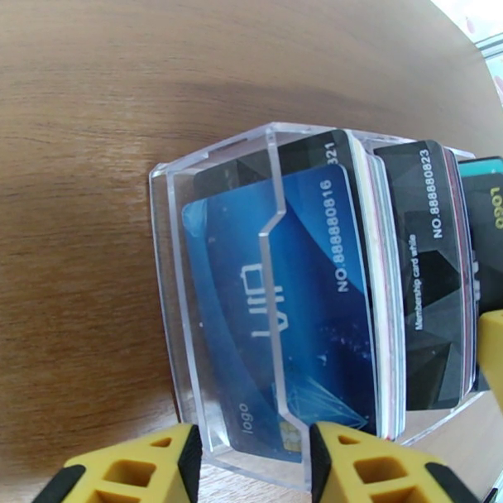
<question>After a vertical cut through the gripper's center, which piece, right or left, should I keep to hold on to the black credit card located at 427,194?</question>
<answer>right</answer>
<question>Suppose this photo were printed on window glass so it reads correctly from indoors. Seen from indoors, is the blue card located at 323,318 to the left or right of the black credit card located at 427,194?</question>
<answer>left</answer>
